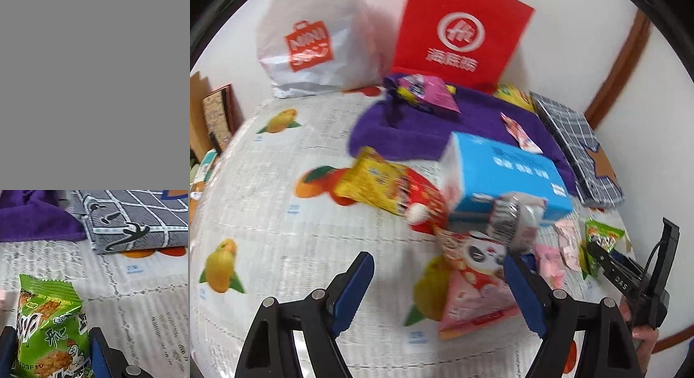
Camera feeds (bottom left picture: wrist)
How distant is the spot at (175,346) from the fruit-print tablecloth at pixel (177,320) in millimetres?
24
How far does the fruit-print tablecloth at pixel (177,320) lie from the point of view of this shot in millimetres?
155
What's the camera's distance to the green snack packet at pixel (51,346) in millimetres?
94
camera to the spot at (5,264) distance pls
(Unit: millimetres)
179
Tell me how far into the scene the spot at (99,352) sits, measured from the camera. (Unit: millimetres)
94
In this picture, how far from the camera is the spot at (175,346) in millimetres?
140
